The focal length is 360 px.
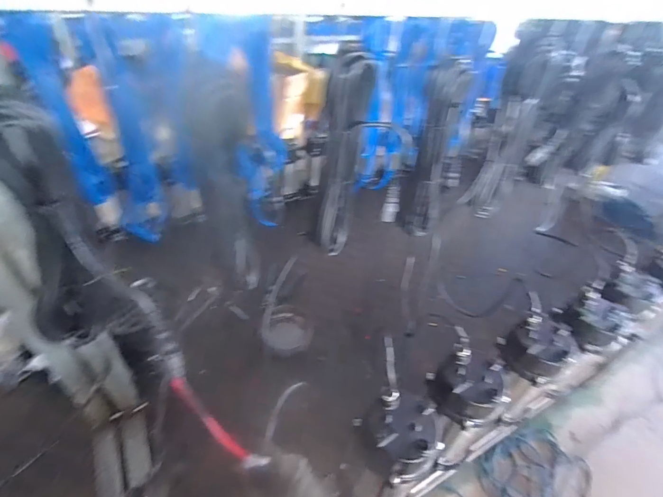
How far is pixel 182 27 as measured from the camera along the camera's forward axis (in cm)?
69.5

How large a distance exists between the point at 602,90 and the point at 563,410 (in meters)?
1.56

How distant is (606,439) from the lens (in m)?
1.66

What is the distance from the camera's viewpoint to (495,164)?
76.6cm

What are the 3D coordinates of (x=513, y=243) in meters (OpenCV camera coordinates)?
(0.605, -0.015, 1.188)

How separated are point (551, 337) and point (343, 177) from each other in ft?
1.70

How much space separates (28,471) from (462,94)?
104.2 centimetres

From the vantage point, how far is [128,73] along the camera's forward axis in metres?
0.69

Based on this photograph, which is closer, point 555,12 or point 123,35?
point 123,35

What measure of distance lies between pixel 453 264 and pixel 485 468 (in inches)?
34.84

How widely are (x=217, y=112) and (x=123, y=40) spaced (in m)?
0.32

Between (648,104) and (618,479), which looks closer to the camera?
(648,104)

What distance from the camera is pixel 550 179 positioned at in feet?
3.43

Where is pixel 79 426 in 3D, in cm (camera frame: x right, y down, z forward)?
(-51.2, 36.2, 72.6)

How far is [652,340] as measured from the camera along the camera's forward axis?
1.99 meters

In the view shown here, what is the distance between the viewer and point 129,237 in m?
1.20

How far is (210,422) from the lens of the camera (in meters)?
0.41

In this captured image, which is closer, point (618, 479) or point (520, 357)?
point (520, 357)

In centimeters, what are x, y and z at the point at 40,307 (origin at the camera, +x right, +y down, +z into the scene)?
(-37.2, 7.5, 45.6)

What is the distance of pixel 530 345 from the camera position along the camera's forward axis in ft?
2.27

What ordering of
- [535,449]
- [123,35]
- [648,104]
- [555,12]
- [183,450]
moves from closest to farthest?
[123,35] < [183,450] < [648,104] < [555,12] < [535,449]

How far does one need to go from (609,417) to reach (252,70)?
214.2 centimetres

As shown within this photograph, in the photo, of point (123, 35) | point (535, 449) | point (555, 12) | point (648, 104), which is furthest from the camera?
point (535, 449)
